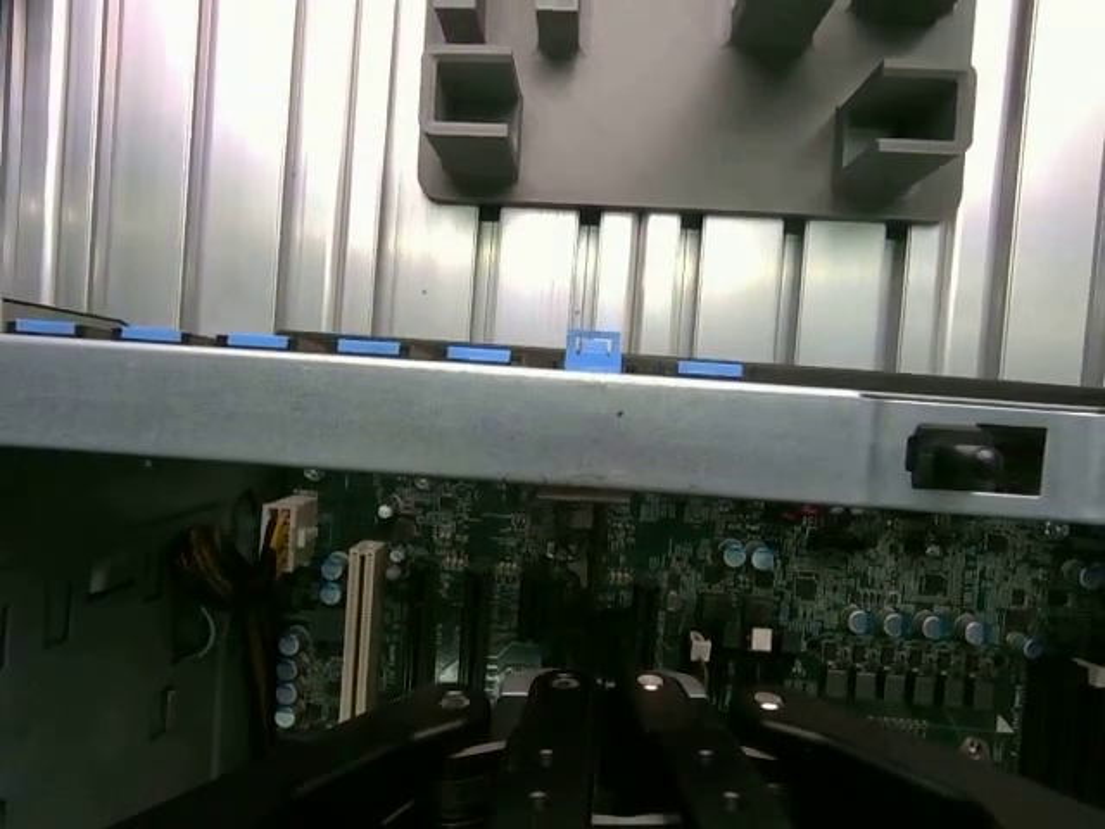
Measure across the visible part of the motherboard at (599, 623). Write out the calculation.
Real size ≈ 29.0 cm
Opposite edges: (284, 603), (1078, 654)
Size in the image = √((1078 − 284)² + (654 − 603)²) = 796 px
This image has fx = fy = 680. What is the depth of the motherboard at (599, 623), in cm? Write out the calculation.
Depth = focal length × real size / size in the image = 680 × 29.0 / 796 = 24.8 cm
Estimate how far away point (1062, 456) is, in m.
0.097
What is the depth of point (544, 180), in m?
0.265
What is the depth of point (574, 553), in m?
0.250
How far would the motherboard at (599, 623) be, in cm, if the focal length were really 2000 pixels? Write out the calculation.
Depth = focal length × real size / size in the image = 2000 × 29.0 / 796 = 72.9 cm
